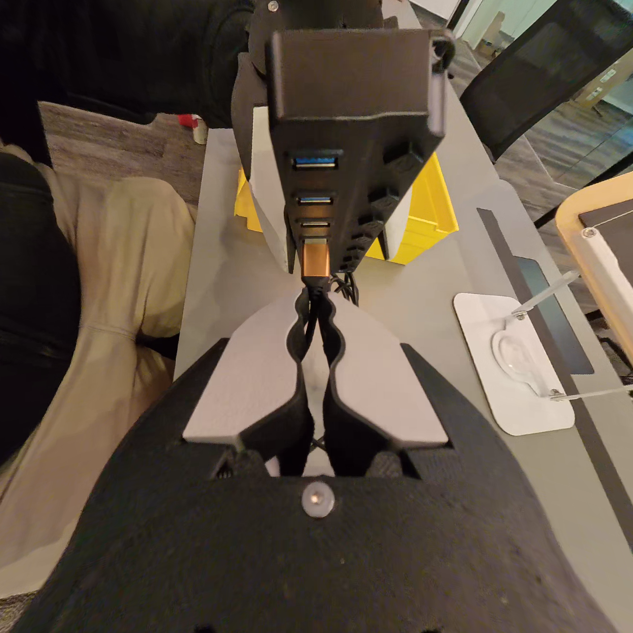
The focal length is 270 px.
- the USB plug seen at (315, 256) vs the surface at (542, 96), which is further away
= surface at (542, 96)
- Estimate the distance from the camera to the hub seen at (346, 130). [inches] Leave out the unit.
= 2.5
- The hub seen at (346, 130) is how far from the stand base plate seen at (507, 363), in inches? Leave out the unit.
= 18.5
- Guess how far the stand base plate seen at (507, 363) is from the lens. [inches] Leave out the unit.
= 16.3
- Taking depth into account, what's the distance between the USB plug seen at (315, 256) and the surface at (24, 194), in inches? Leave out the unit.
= 9.9
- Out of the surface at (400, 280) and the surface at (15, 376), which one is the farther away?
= surface at (400, 280)
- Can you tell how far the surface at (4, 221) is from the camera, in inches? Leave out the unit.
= 7.5
